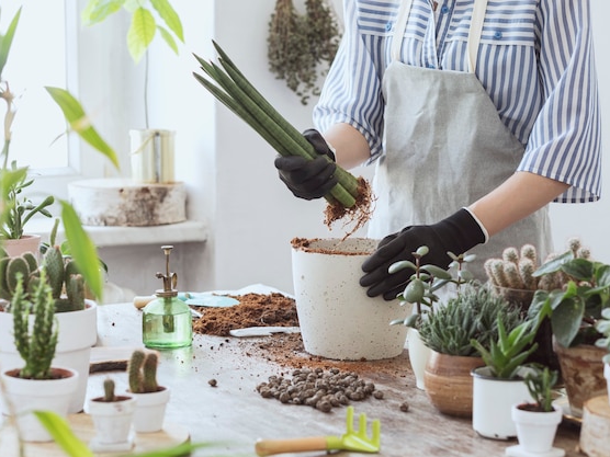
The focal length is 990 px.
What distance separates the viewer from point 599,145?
6.73 feet

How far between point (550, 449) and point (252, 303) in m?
0.95

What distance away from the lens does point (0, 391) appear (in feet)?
4.28

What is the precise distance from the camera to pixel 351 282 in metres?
1.66

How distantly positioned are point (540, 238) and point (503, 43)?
0.45 metres

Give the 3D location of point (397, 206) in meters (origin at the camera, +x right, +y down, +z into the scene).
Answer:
(0.21, -0.05, 2.22)

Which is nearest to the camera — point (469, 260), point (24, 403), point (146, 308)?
point (24, 403)

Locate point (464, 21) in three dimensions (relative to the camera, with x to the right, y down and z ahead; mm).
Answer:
(338, -439, 2094)

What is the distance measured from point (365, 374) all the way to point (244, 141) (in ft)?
6.18

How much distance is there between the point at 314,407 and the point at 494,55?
97cm

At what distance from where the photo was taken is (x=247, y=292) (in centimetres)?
223

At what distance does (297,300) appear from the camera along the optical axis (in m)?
1.73

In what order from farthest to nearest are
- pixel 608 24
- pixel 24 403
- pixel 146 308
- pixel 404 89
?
pixel 608 24 → pixel 404 89 → pixel 146 308 → pixel 24 403

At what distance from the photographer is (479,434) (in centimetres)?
127

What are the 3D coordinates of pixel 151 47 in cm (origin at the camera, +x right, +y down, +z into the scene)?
(-55, -65, 352)

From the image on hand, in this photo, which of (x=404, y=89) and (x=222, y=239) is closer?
(x=404, y=89)

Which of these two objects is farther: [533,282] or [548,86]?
[548,86]

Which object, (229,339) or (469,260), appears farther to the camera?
(229,339)

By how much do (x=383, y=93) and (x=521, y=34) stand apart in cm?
38

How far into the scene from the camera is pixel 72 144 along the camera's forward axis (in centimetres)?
361

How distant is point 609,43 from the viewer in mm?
3347

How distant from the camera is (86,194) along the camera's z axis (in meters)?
3.29

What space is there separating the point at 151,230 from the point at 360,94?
1268mm
